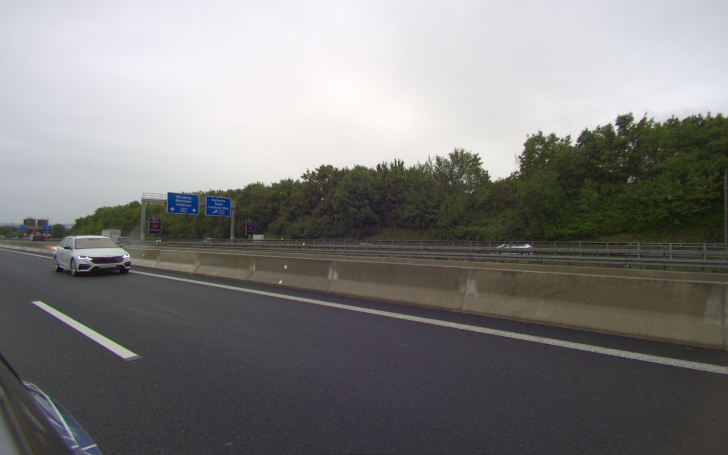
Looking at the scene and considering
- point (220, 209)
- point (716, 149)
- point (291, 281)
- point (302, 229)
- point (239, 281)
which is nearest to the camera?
point (291, 281)

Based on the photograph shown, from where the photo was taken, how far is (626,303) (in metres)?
5.45

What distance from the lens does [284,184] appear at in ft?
252

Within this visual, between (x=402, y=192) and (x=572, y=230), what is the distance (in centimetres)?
2387

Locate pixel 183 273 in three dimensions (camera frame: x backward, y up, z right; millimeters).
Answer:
(-14251, -1724, -6589)

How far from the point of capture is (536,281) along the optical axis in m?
6.24

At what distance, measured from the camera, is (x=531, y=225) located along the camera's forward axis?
40682 millimetres

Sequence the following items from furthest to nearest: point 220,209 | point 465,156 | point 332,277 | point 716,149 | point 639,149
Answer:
1. point 220,209
2. point 465,156
3. point 639,149
4. point 716,149
5. point 332,277

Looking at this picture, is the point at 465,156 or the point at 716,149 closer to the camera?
the point at 716,149

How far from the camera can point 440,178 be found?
199ft

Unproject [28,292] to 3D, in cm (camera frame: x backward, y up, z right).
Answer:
(-1021, -172, -891)

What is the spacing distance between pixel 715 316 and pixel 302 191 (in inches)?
2621

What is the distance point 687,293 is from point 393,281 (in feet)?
15.7

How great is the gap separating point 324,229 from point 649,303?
57.1 meters

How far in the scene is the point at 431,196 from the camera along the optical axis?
164 feet

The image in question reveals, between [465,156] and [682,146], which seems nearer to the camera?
[682,146]

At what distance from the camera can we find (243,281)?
1156 centimetres

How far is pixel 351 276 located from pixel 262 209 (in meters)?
72.2

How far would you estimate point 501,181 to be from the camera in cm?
5117

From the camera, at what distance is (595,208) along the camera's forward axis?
38728 millimetres

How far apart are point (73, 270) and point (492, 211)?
42.4m

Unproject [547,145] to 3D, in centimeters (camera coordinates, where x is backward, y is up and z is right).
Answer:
(-4475, 930, 2239)

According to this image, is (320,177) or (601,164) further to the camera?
(320,177)
